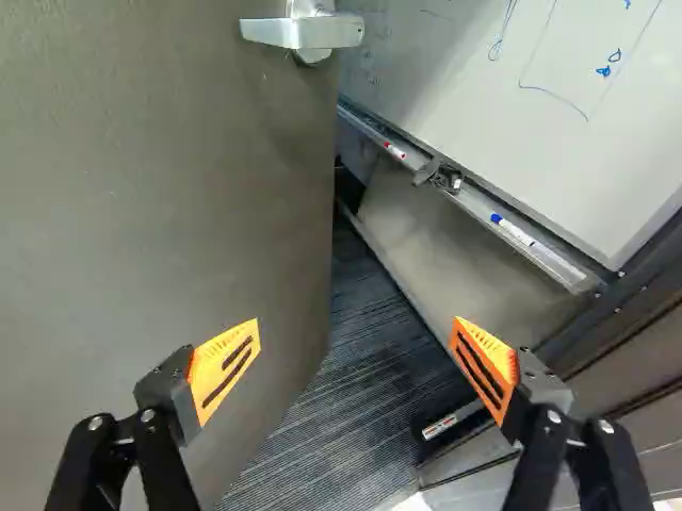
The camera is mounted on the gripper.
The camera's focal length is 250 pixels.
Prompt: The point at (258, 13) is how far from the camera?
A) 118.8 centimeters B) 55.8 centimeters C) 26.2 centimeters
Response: C

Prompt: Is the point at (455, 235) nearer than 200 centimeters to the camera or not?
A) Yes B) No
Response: A

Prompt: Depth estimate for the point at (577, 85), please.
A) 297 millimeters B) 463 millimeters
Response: B

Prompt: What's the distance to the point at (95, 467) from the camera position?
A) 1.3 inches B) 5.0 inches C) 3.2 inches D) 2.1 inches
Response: C

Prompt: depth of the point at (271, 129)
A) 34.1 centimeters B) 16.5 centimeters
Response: A

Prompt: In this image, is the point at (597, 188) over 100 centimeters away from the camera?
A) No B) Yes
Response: A

